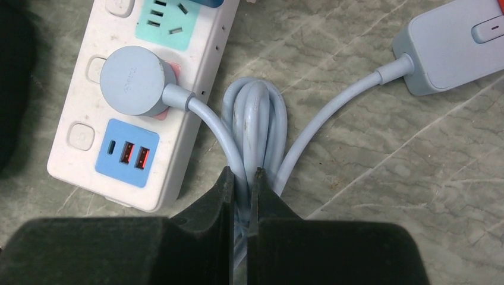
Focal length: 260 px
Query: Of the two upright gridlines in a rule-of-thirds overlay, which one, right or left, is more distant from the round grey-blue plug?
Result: right
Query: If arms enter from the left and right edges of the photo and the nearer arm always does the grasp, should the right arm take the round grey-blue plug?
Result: no
